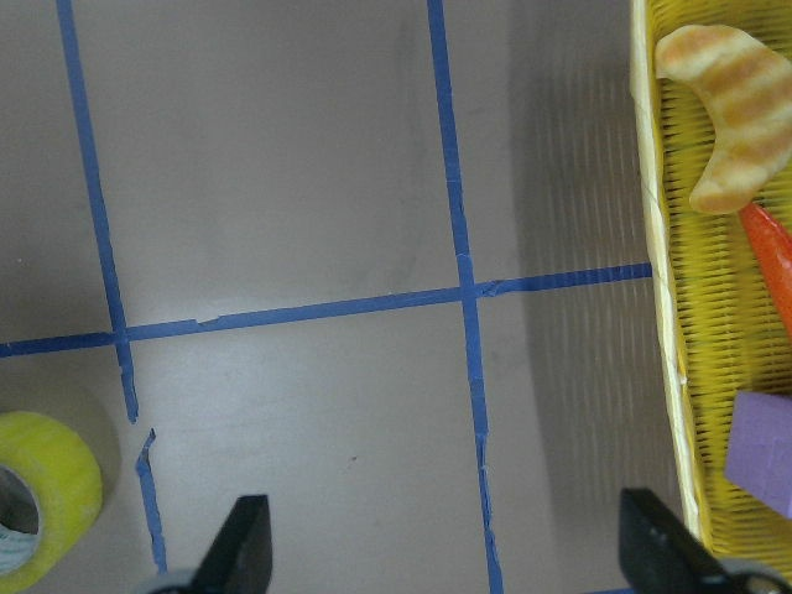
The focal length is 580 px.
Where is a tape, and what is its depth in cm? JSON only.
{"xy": [43, 494], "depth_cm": 36.1}
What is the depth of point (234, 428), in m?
0.41
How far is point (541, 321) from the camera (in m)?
0.39
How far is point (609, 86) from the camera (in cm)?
37.2
